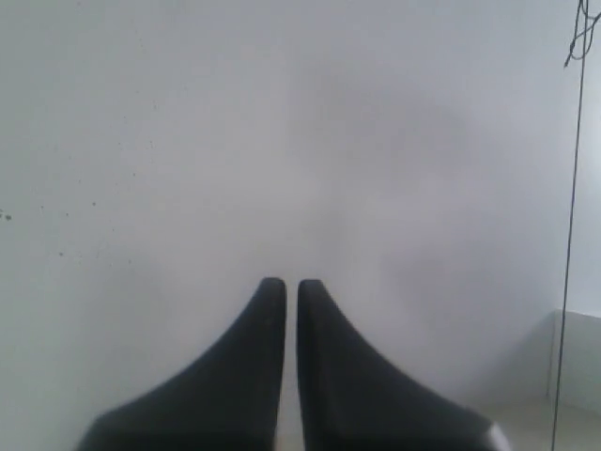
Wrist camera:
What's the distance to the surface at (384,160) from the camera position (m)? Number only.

0.812

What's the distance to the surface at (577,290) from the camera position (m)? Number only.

1.232

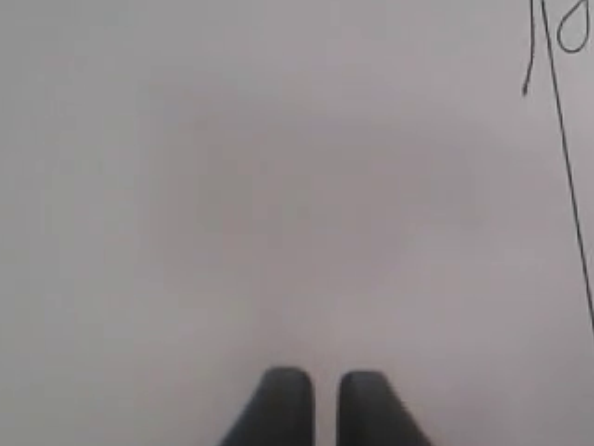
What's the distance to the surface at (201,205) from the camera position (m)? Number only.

0.774

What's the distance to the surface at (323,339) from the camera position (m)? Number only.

0.831

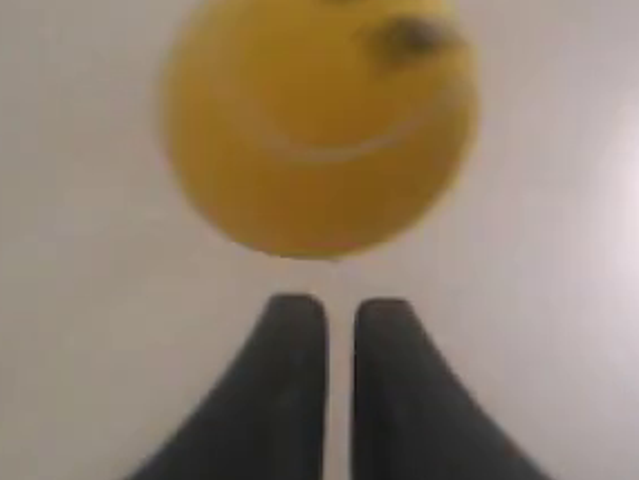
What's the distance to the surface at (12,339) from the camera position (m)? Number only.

0.337

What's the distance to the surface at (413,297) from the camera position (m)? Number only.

0.397

